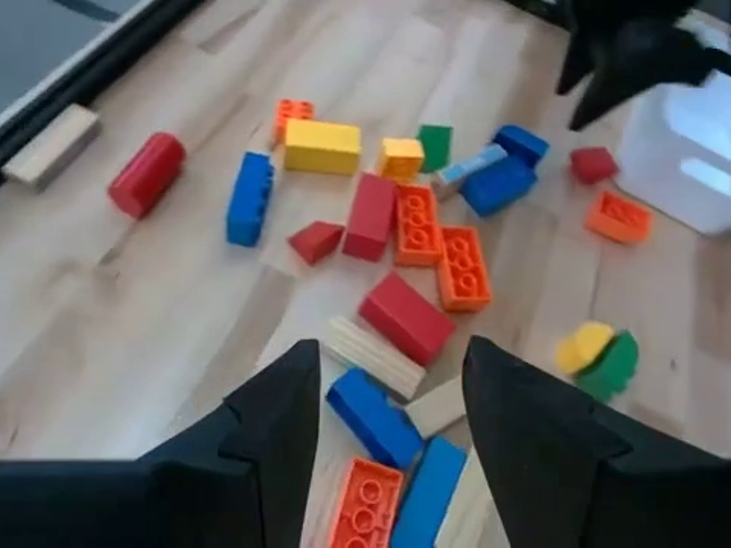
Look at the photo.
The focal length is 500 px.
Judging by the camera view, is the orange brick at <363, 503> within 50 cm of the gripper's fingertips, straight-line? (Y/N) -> Y.
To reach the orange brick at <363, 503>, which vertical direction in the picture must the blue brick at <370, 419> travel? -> down
